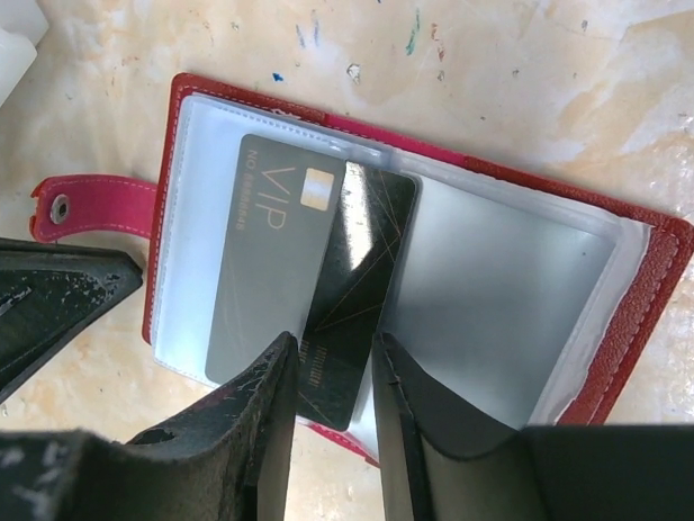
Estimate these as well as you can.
Input: Robot, how far forward along the gripper's pointing direction is the red card holder near (106, 201) from your fingertips?
Output: About 5.1 cm.
Input: How far to go forward till I'm level with the dark VIP card near (378, 196)?
Output: Around 2.5 cm to go.
Input: Is the robot's tool lined up with the dark VIP card near (378, 196), allowing 2 cm of error? (Y/N)
Output: N
Input: how far left or right do the fingers have to go to be in line with the red card holder near (106, 201)
Output: 8.3 cm left to line up with the red card holder near (106, 201).
